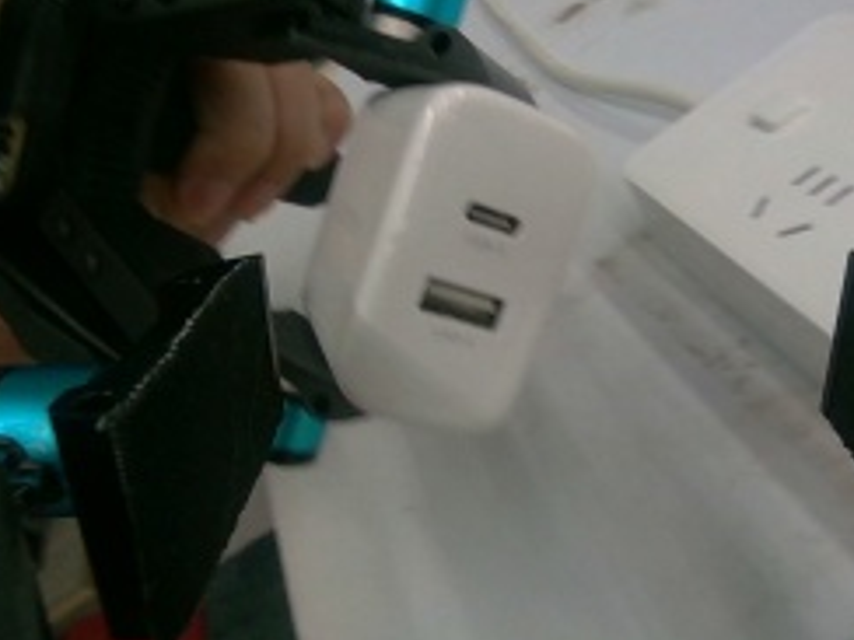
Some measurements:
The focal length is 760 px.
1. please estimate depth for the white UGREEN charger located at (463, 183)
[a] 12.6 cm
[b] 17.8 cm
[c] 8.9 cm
[a] 12.6 cm
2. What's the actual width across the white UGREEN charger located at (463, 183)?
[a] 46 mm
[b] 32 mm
[a] 46 mm
